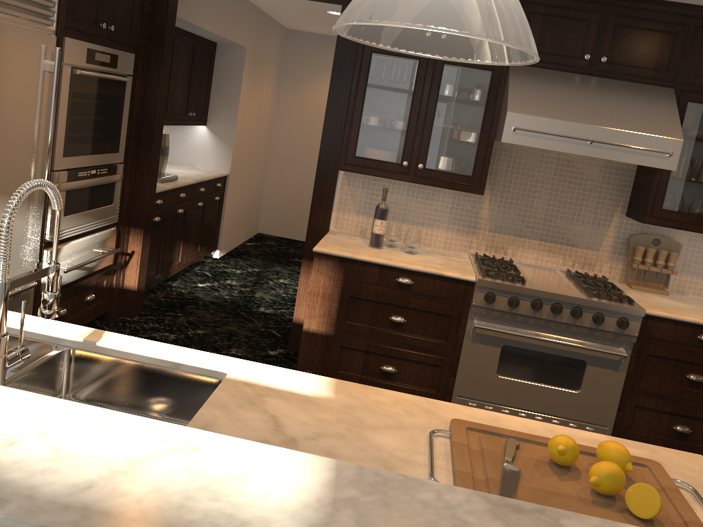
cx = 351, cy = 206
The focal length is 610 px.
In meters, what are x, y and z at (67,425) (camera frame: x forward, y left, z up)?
(1.03, 0.48, -0.37)

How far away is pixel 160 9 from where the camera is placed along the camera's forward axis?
4.04 m

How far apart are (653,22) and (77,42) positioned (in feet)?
10.4

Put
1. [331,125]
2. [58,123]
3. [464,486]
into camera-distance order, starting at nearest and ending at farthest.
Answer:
[464,486] < [58,123] < [331,125]

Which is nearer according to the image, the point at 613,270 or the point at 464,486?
the point at 464,486

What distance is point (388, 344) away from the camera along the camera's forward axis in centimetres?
353

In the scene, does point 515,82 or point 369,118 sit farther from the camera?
point 369,118

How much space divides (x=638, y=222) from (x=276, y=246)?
4394 millimetres

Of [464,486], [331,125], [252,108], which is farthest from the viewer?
[252,108]

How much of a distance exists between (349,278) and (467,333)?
736 mm

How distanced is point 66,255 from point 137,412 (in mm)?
1981

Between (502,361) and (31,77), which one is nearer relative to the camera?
(31,77)

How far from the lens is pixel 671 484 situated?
1.48 metres

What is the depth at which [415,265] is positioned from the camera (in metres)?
3.45

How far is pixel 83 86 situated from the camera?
11.1ft

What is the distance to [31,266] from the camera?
3.20 m

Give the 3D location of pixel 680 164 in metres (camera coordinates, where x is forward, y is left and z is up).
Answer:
(3.50, -1.90, 0.24)

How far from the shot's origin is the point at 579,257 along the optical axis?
392cm

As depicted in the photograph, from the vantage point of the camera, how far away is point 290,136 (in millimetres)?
7630

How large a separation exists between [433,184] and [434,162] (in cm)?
13

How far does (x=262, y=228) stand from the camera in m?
7.83

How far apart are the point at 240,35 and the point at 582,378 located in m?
4.20

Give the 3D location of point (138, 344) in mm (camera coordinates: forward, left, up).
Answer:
(1822, 641, -415)
